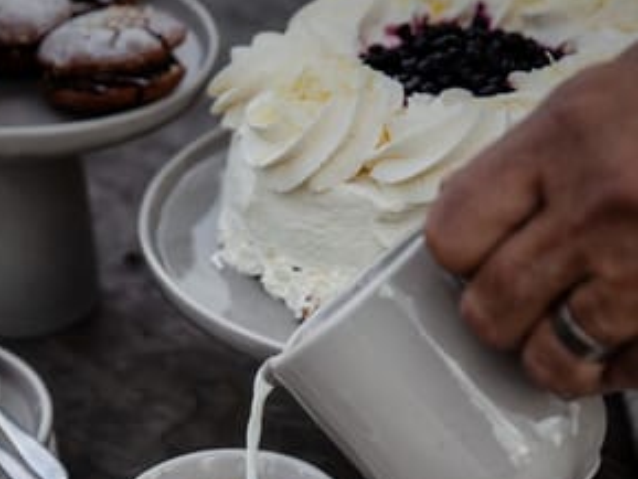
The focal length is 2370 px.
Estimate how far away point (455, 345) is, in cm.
93.4
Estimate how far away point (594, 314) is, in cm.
90.2
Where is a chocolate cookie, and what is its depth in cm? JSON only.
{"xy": [111, 60], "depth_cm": 125.6}
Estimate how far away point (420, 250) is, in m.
0.92
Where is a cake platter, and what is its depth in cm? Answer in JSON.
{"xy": [197, 252], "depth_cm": 122.6}
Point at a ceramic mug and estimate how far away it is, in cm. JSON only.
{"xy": [438, 407], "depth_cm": 94.4}
